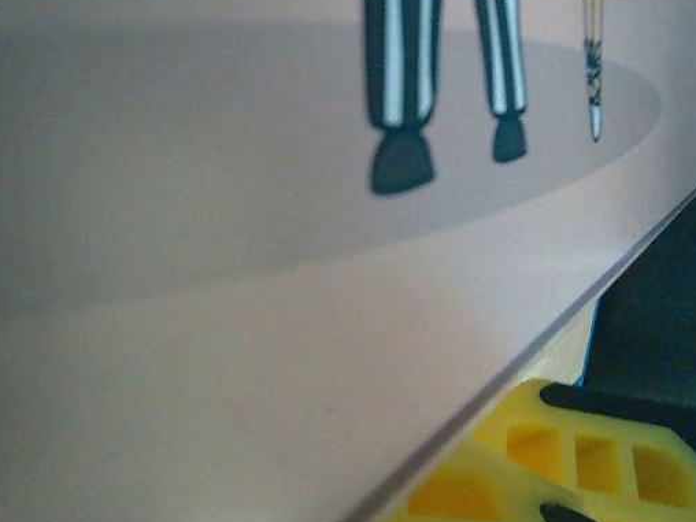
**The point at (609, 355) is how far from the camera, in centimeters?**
65.7 cm

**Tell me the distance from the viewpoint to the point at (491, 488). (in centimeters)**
6.6 cm

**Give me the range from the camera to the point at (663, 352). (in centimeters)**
61.9 cm

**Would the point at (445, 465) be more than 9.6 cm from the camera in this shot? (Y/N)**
N

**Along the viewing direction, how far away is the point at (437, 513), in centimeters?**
6.8 cm

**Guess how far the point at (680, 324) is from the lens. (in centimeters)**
60.5 cm

